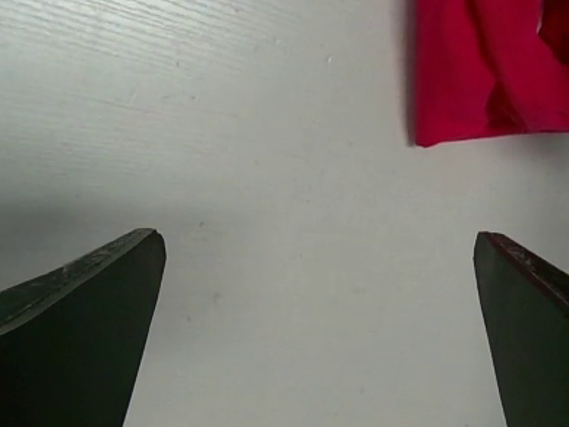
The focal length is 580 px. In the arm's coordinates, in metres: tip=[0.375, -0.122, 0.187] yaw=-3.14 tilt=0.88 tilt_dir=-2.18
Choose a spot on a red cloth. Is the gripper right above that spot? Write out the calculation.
Red cloth: at (518, 57)
Spot straight below the gripper: (134, 158)
Error right in the picture ≈ 0.211 m
Error up in the picture ≈ 0.049 m
Picture right, in the arm's axes = (cos(yaw), sin(yaw)) = (cos(-3.14), sin(-3.14)) = (-1.000, -0.002)
Picture up, in the arm's axes = (-sin(yaw), cos(yaw)) = (0.002, -1.000)
Move = error right × picture right + error up × picture up = 0.211 × (-1.000, -0.002) + 0.049 × (0.002, -1.000) = (-0.211, -0.049) m
Goal = tip + move = (0.375, -0.122) + (-0.211, -0.049) = (0.164, -0.171) m
Distance to move = √((-0.211)² + (-0.049)²) = 0.217 m
Lined up (within 0.02 m)? 0.217 ≥ 0.02, so no
